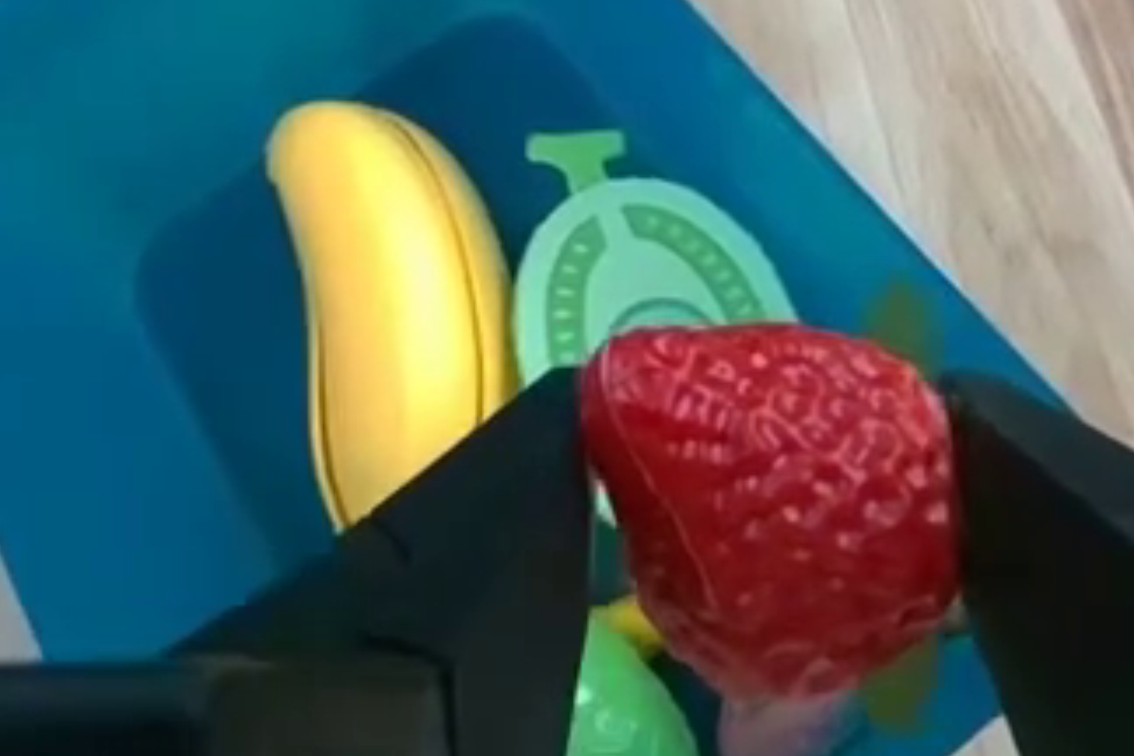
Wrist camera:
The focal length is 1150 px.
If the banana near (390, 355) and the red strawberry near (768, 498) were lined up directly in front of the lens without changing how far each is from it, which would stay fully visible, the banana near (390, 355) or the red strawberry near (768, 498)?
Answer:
the red strawberry
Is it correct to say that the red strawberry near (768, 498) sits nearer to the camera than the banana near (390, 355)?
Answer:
yes
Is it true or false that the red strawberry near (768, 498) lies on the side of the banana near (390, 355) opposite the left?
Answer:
true
